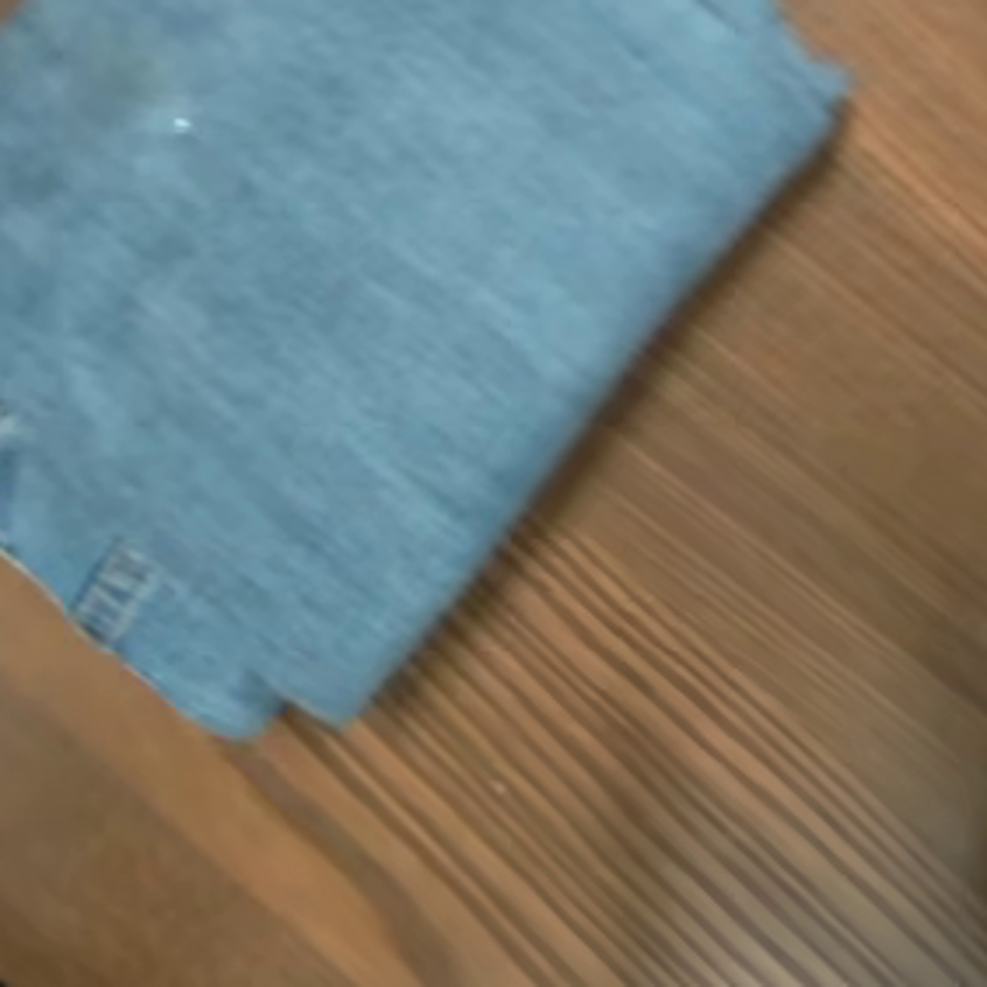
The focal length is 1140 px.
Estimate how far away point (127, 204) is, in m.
0.265
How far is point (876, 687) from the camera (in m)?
0.305
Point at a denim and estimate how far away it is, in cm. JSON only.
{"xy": [281, 239], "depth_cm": 26.3}
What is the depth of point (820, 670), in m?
0.307
